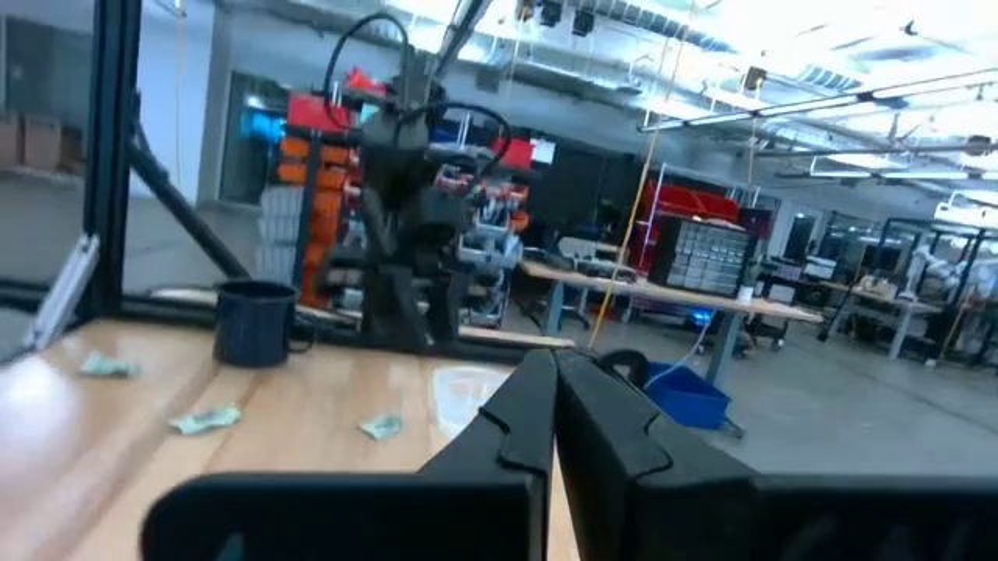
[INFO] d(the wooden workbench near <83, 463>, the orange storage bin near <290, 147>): 103.1 in
